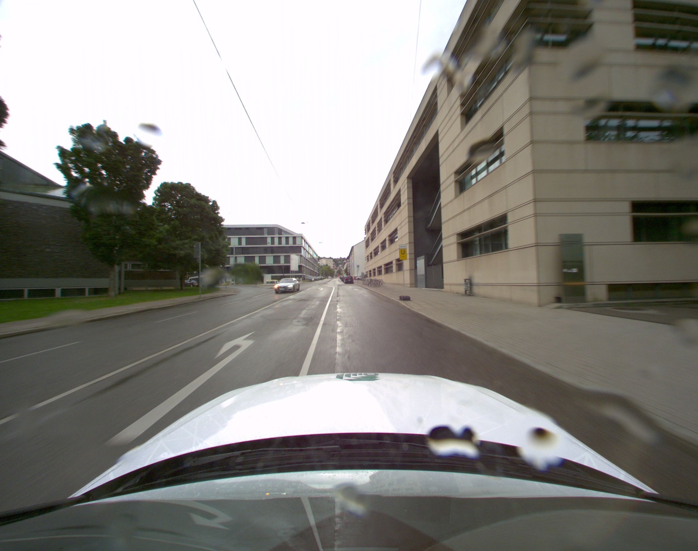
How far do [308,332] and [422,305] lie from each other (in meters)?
6.81

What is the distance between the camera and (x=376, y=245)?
181 ft

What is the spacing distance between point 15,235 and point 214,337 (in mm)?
27574

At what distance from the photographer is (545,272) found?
34.8ft

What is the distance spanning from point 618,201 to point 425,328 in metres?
10.6

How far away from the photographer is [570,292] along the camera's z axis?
33.3 feet

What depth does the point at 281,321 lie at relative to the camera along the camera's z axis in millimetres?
9029

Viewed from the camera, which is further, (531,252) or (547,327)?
(531,252)

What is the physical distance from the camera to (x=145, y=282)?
3260 cm

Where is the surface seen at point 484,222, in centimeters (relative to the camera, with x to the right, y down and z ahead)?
(730, -286, 1460)

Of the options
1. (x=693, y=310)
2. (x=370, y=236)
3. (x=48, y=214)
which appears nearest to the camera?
(x=693, y=310)

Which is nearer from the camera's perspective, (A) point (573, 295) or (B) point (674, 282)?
(A) point (573, 295)

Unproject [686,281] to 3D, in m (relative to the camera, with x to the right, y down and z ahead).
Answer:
(14.14, 0.33, 11.12)

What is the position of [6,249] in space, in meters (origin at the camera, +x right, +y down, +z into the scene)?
(-27.21, -1.90, 20.46)

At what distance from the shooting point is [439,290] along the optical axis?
20.5 meters

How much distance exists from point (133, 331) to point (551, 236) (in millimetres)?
15851

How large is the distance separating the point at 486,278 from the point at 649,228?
680 cm

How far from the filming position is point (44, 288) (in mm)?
21837

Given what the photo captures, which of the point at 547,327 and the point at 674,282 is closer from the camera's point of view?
the point at 547,327

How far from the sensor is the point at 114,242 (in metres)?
19.8

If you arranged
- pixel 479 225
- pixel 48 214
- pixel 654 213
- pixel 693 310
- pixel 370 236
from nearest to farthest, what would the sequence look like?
1. pixel 693 310
2. pixel 654 213
3. pixel 479 225
4. pixel 48 214
5. pixel 370 236

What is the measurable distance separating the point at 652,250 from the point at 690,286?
2353 millimetres

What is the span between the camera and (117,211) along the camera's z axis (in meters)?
20.2
